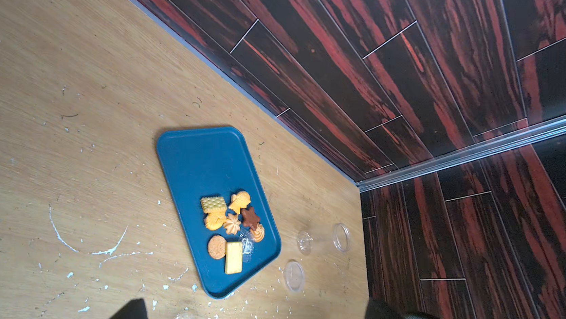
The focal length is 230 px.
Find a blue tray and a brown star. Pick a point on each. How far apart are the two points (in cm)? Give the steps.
Blue tray: at (206, 162), depth: about 48.5 cm
Brown star: at (249, 217), depth: about 49.7 cm
Difference across the image: about 14.3 cm
Depth difference = 49.7 - 48.5 = 1.2 cm
Distance = sqrt(difference across the image^2 + depth difference^2) = sqrt(14.3^2 + 1.2^2) = 14.4 cm
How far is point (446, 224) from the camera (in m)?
0.71
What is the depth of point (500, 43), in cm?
47.7
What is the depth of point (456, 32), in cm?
46.9
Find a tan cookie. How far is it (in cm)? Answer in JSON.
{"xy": [218, 241], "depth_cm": 44.0}
